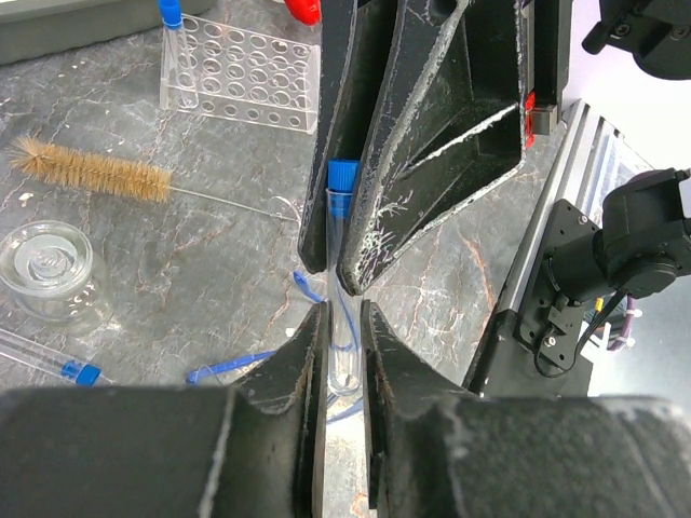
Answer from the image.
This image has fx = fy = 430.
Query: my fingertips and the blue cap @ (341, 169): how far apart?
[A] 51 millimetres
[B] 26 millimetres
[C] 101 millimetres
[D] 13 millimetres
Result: [A]
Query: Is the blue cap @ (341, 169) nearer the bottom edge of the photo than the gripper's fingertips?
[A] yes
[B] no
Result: [B]
